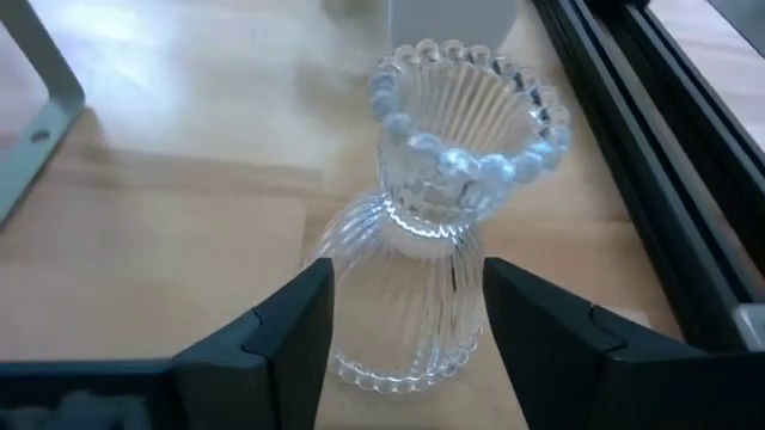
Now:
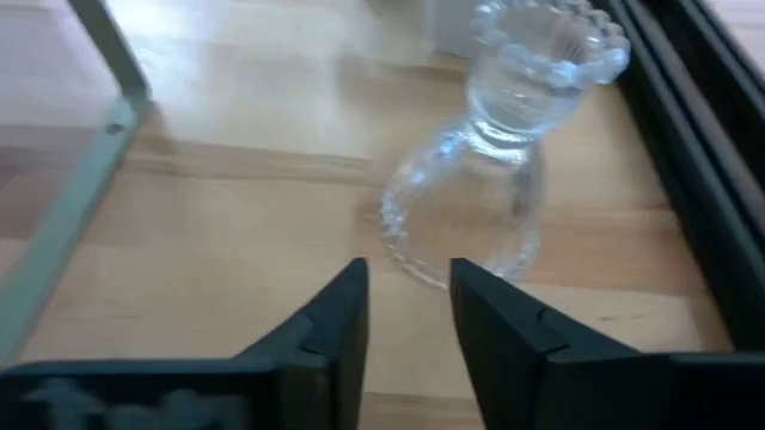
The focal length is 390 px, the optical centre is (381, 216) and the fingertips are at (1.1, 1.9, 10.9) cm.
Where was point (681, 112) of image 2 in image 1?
[638, 123]
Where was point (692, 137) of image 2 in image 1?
[649, 148]
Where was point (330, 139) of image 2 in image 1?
[283, 149]
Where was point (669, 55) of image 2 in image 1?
[627, 71]
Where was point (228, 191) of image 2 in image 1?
[167, 203]
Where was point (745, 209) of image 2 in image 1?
[703, 220]
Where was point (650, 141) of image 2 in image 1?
[609, 151]
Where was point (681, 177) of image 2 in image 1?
[640, 187]
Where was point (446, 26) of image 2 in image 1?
[412, 30]
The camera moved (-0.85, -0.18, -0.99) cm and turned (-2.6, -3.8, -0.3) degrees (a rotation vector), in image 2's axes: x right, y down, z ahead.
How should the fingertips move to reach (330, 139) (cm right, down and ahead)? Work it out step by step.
In image 1: (283, 149)
Lens distortion: small
With the camera's turn undone = (283, 149) rotated by (2.6, 3.8, 0.3) degrees = (310, 131)
Shift in x = 310 − 330 = -20 px
Pixels from centre = 310 − 381 = -71 px
Depth = (focal length × move right − pixels from centre × move ahead) / shift = (390 × (-0.85) − (-71) × (-0.99)) / (-20) = (-331.5 − 70.29) / (-20) = -401.79 / (-20) = 20.1 cm
Right of the camera = (x − centre x) × depth / focal length = (330 − 381) × 20.1 / 390 = -2.6 cm
Down from the camera = (y − centre y) × depth / focal length = (139 − 216) × 20.1 / 390 = -4.0 cm
Offset = (right, down, depth) − fingertips = (-2.6, -4.0, 20.1) − (1.1, 1.9, 10.9) = (-3.7, -5.9, 9.2) cm
Between the fingers? no
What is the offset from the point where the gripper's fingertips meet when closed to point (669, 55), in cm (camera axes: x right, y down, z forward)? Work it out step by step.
In image 1: (627, 71)
Lens distortion: small
With the camera's turn undone = (627, 71) rotated by (2.6, 3.8, 0.3) degrees = (671, 45)
Shift in y = 45 − 55 = -10 px
Pixels from centre = 45 − 216 = -171 px
Depth = (focal length × move down − pixels from centre × move ahead) / shift = (390 × (-0.18) − (-171) × (-0.99)) / (-10) = (-70.2 − 169.29) / (-10) = -239.49 / (-10) = 23.9 cm
Right of the camera ≈ 18.0 cm
Down from the camera ≈ -10.0 cm
Offset = (right, down, depth) − fingertips = (18.0, -10.0, 23.9) − (1.1, 1.9, 10.9) = (16.9, -11.9, 13.0) cm
Between the fingers? no
